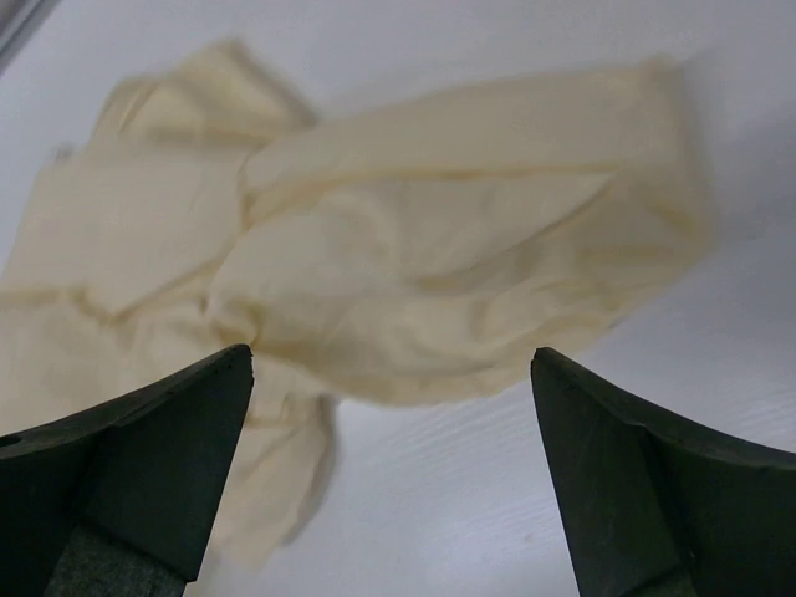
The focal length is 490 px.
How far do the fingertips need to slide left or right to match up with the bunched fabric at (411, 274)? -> Right by 0.6 cm
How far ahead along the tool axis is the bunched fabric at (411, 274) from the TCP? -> 14.7 cm
